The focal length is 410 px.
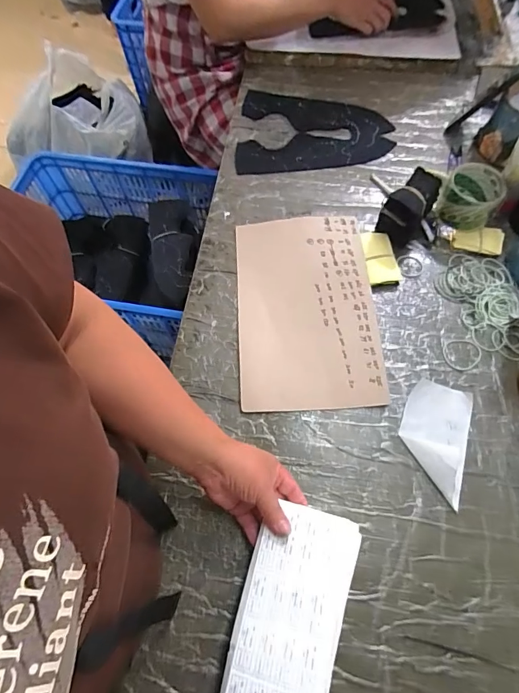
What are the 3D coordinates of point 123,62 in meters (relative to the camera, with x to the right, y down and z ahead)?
(-0.772, -1.611, 2.286)

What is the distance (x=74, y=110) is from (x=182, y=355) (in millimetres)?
1286

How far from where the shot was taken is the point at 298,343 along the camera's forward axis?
0.59m

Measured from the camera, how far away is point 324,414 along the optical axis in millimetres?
545

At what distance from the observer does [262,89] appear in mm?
817

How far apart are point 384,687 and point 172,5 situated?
46.03 inches

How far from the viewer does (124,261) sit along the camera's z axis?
109.5 cm

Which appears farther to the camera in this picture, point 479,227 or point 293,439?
point 479,227

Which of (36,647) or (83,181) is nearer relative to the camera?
(36,647)

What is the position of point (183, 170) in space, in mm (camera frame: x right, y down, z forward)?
(-185, -426, 980)

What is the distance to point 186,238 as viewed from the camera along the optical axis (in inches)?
36.60

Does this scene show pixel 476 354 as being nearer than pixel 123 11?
Yes

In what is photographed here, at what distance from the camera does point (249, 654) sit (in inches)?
15.30

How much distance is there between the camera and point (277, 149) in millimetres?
747

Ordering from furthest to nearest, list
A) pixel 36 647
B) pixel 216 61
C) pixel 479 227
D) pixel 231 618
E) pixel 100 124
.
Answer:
pixel 100 124 > pixel 216 61 > pixel 479 227 > pixel 231 618 > pixel 36 647

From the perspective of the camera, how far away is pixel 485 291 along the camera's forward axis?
60.3cm

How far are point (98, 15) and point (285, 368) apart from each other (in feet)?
8.18

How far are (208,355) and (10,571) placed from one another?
39.7 centimetres

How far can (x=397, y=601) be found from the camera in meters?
0.45

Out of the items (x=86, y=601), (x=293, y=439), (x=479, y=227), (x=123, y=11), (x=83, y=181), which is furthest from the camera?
(x=123, y=11)

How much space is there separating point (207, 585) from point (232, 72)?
1.02 m

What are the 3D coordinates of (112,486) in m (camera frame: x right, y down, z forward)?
(-0.093, 0.088, 0.258)

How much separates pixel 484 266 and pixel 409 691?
21.82 inches
